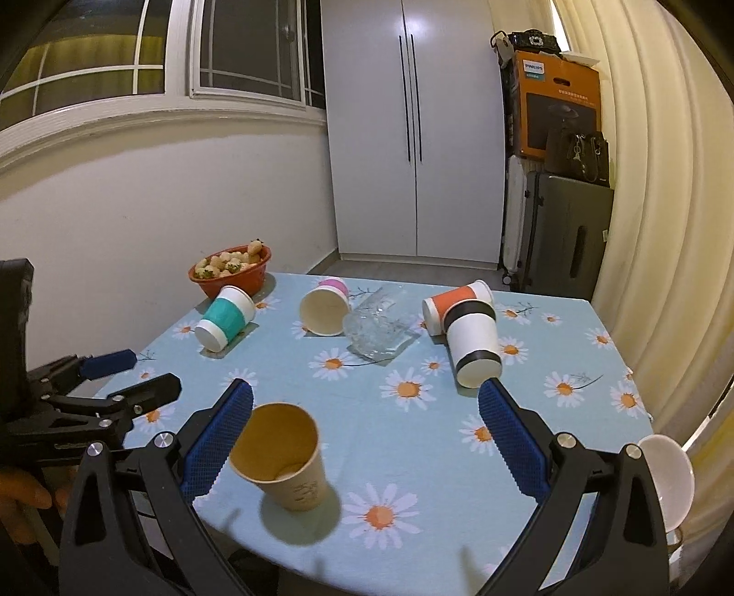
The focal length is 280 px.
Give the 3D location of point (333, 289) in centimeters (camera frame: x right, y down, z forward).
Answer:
(-4.2, -2.1, 39.7)

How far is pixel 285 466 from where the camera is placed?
225 millimetres

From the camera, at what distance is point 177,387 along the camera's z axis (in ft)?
0.481

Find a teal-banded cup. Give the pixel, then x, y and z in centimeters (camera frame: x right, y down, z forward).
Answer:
(225, 319), at (-20.8, 2.2, 38.9)

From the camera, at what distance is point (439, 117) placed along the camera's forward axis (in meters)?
1.230

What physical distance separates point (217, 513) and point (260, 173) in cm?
117.5

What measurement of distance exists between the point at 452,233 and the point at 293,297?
50.31 inches

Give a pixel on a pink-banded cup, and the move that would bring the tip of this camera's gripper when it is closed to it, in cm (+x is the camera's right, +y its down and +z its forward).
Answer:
(326,305), offset (-5.4, -3.5, 27.2)

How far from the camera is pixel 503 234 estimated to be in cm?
147.3

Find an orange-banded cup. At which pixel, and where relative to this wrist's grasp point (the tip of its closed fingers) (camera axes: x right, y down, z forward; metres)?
[454,300], offset (0.123, -0.042, 0.241)

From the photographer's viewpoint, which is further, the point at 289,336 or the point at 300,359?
the point at 289,336

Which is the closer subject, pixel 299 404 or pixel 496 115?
pixel 299 404

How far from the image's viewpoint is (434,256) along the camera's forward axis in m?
1.663

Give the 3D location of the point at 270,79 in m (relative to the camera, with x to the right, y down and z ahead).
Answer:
(-0.444, -1.076, 0.965)

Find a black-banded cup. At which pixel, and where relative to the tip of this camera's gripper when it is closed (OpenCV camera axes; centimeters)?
(473, 346), offset (11.9, 1.0, 16.2)

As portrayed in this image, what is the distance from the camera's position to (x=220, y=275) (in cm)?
48.5

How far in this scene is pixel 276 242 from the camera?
123.3 cm

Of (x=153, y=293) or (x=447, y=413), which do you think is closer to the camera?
(x=447, y=413)

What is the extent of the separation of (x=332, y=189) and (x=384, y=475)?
1732 millimetres

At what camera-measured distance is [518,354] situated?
0.344 metres

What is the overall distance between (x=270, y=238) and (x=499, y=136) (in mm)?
1292

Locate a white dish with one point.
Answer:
[668, 482]

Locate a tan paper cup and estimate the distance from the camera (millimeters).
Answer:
(287, 456), 221 millimeters
